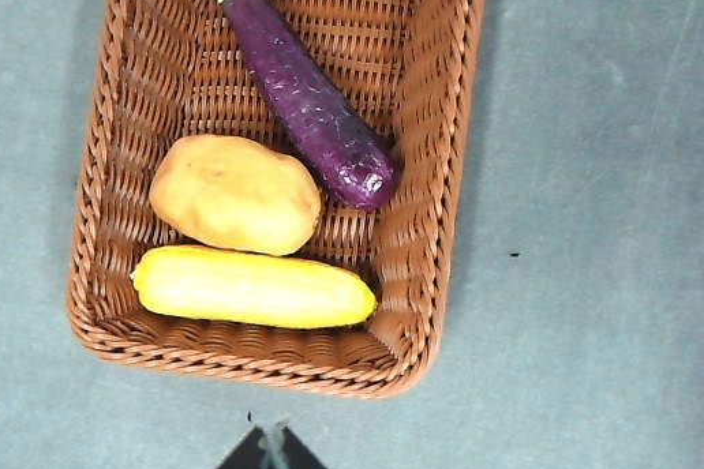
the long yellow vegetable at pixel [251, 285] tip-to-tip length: 0.133 m
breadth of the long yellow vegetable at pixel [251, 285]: 0.037 m
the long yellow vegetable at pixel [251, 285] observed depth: 0.325 m
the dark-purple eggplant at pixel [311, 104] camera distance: 0.329 m
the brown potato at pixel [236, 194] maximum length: 0.088 m
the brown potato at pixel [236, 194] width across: 0.056 m
